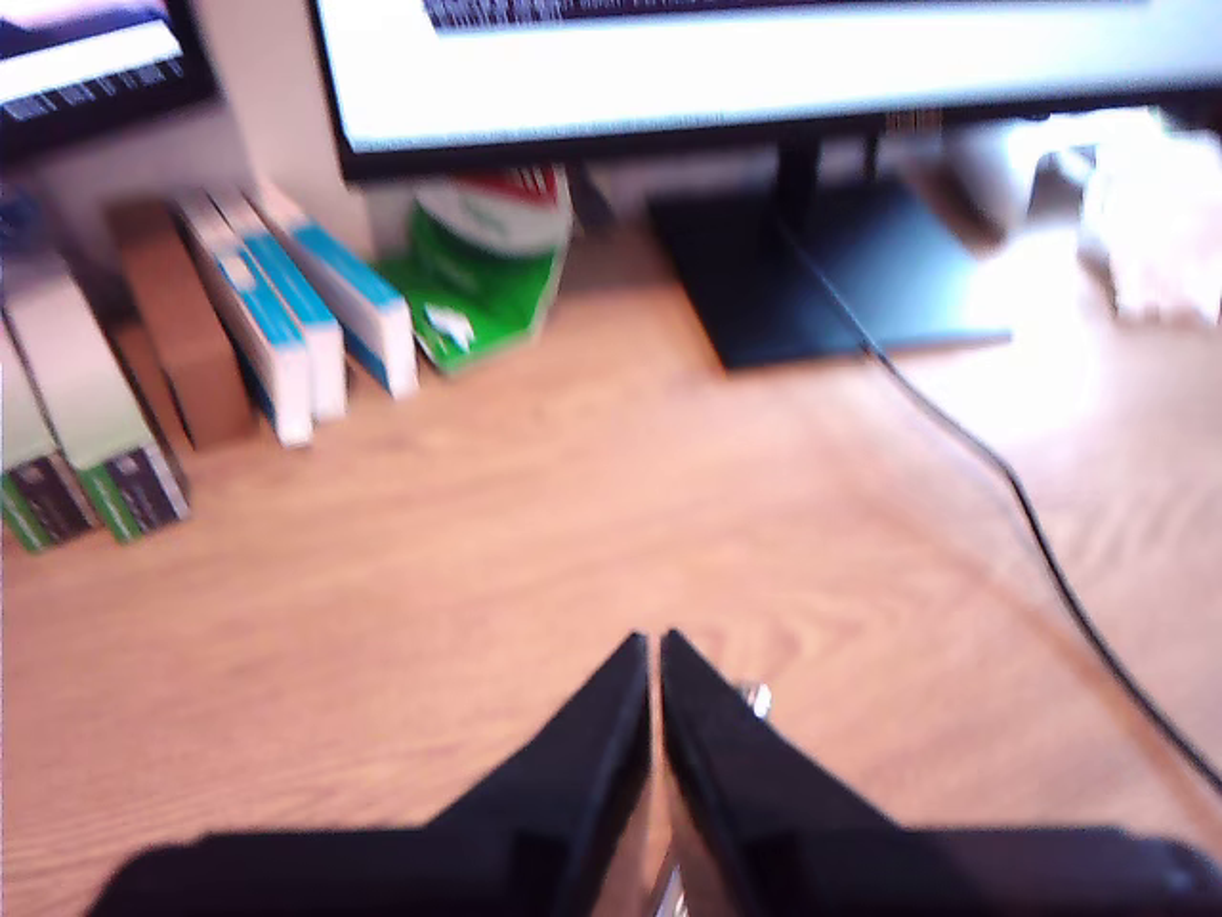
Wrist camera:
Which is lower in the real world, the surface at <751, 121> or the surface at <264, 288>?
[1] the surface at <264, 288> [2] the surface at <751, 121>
[1]
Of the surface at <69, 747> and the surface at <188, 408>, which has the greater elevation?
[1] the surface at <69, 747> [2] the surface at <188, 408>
[2]
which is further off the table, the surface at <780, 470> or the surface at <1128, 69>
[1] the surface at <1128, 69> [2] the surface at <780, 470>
[1]
